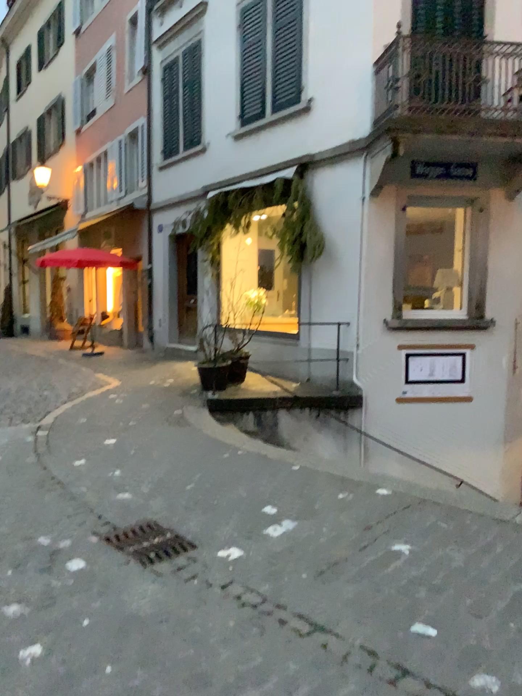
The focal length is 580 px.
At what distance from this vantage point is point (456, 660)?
7.27 ft

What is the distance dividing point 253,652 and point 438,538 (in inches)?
55.0

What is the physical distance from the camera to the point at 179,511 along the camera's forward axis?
12.2 feet

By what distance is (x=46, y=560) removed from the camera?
3.02 meters

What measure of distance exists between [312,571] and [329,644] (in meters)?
0.59

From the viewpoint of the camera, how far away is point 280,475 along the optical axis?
168 inches

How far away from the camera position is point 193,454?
15.6ft

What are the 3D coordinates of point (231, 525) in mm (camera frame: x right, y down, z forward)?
(-175, 1121, 3500)

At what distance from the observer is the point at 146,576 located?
9.48 feet

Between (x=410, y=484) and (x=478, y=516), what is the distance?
2.09 feet

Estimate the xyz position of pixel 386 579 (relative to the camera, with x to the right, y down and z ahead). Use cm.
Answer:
(62, 117, 281)

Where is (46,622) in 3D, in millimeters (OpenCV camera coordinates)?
(-905, 1195, 2438)

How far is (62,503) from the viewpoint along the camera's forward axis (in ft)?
12.5

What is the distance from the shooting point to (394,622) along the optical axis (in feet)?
8.07

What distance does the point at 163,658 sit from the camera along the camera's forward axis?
223cm
